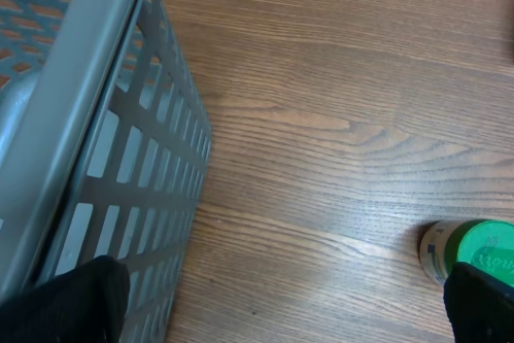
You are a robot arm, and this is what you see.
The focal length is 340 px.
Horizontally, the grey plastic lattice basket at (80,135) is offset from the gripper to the left.
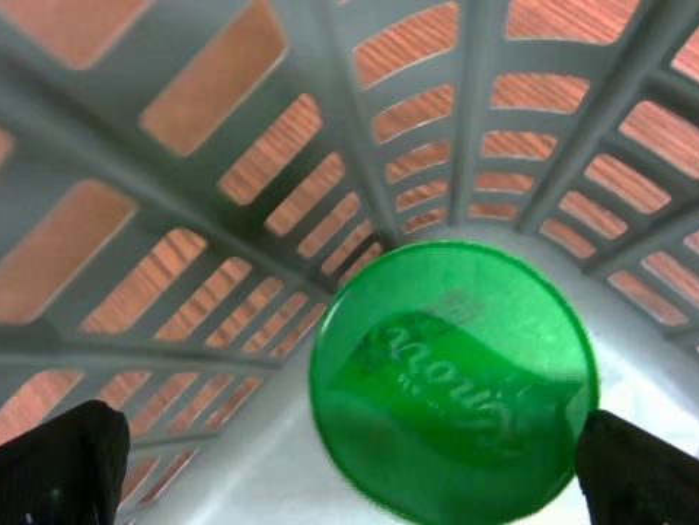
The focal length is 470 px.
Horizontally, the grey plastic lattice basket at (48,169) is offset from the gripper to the left.
